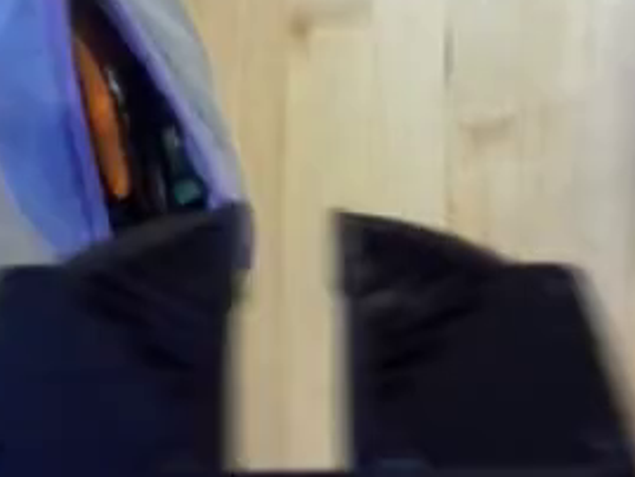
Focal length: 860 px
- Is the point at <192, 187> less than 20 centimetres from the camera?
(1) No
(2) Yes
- (1) No
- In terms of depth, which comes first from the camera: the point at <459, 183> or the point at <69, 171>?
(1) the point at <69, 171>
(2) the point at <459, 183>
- (1) the point at <69, 171>
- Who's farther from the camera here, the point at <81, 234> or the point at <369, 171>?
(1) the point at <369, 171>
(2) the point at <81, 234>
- (1) the point at <369, 171>
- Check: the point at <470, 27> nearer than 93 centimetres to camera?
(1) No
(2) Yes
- (2) Yes
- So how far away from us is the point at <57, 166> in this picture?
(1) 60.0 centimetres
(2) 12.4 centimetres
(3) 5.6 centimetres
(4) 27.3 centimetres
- (4) 27.3 centimetres
